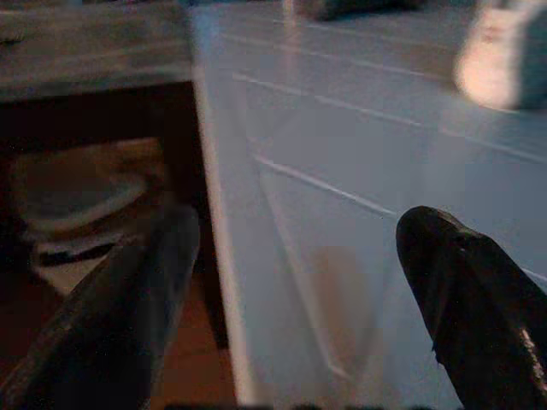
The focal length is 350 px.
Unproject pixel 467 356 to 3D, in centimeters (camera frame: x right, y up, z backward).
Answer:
(3.9, -3.1, -7.0)

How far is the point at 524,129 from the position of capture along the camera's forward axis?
0.24 meters

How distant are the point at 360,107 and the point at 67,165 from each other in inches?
32.72

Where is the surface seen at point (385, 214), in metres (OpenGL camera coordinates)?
(0.056, -0.005, -0.179)

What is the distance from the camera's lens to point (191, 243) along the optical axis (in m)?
0.10

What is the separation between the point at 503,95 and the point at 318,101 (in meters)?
0.14

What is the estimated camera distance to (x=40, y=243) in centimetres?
82.5

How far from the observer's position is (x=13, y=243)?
3.165ft

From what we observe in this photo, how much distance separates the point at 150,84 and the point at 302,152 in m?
0.23

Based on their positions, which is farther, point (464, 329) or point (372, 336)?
point (372, 336)

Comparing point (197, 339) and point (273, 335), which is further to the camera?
point (197, 339)

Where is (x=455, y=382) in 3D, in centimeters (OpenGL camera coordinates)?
(3.8, -3.8, -7.4)

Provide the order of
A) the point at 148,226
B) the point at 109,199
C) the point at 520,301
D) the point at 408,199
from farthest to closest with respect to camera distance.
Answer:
the point at 109,199, the point at 408,199, the point at 148,226, the point at 520,301

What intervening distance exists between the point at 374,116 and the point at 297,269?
0.16m

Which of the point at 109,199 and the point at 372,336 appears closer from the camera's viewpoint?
the point at 372,336

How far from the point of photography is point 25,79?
13.98 inches

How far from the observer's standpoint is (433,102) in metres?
0.28

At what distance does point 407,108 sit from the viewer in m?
0.27

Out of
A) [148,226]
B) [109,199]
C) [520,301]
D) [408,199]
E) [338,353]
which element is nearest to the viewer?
[520,301]

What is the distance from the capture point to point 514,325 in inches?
2.33

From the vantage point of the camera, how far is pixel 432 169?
0.688 feet

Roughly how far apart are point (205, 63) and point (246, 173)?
0.722 feet

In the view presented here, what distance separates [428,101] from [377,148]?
0.302 ft
